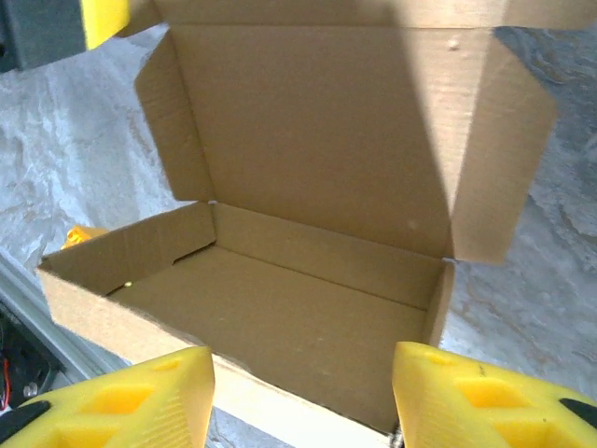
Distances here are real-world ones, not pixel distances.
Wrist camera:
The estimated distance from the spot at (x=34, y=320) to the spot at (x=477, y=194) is 0.460 m.
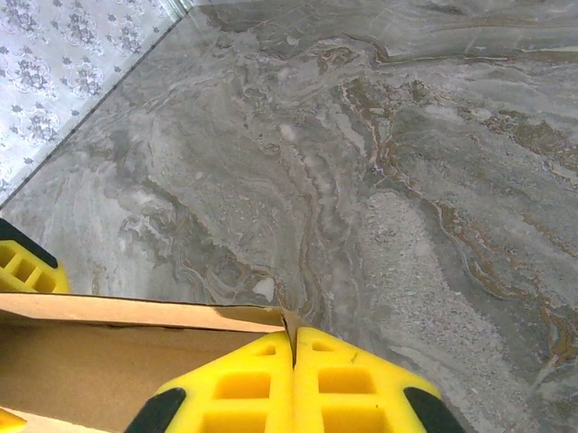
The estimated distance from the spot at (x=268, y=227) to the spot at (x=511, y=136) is 0.214 m.
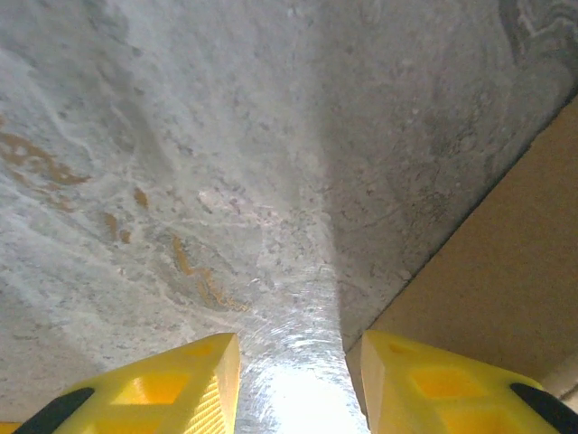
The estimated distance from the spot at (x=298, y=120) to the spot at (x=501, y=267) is 0.058 m.
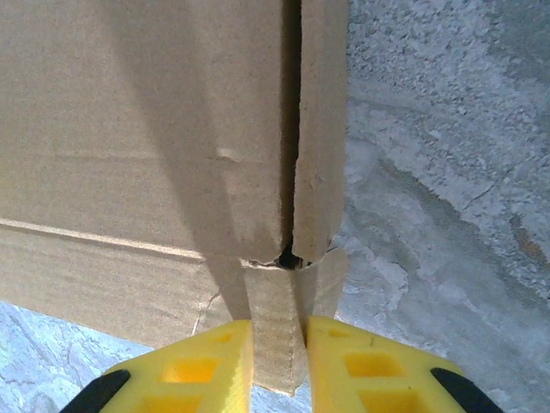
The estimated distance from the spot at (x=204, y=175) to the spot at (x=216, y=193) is 0.007 m.
